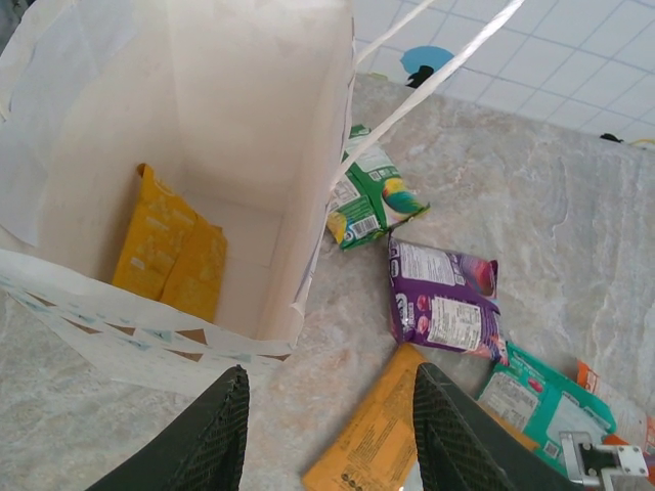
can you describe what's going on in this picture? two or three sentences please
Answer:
a black two-fingered gripper is held over a stone-look surface with several colorful packets lying on it. on the left there's an open white paper bag with a yellow-orange packet inside. a white surface with a grid of lines shows along the top right.
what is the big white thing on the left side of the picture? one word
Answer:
bag
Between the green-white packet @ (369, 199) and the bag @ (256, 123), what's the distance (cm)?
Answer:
17.8 centimeters
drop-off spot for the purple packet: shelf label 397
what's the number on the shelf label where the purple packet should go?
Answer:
the purple packet should go to shelf label 397.
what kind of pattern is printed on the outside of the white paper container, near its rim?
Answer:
small brown and teal triangles
